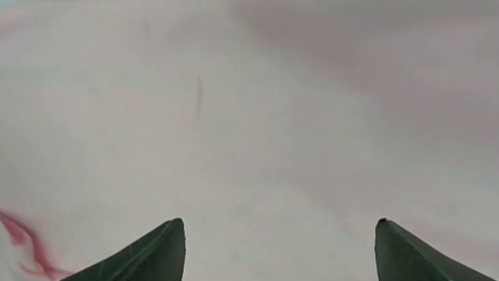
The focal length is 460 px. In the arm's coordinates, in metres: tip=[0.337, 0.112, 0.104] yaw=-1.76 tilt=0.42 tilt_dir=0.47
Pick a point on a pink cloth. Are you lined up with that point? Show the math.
Pink cloth: pixel (280, 117)
Spot straight below the gripper: (331, 112)
Error right in the image ≈ -0.027 m
Error up in the image ≈ -0.005 m
Image right, in the arm's axes = (cos(yaw), sin(yaw)) = (cos(-1.76), sin(-1.76)) = (-0.188, -0.982)
Image up, in the arm's axes = (-sin(yaw), cos(yaw)) = (0.982, -0.188)
Move = error right · image right + error up · image up = -0.027 · (-0.188, -0.982) + (-0.005) · (0.982, -0.188) = (0.000, 0.027) m
Target = tip + move = (0.337, 0.112) + (0.000, 0.027) = (0.337, 0.139) m
Distance to move = √(0.000² + 0.027²) = 0.027 m
Lined up (within 0.02 m)? 0.027 ≥ 0.02, so no
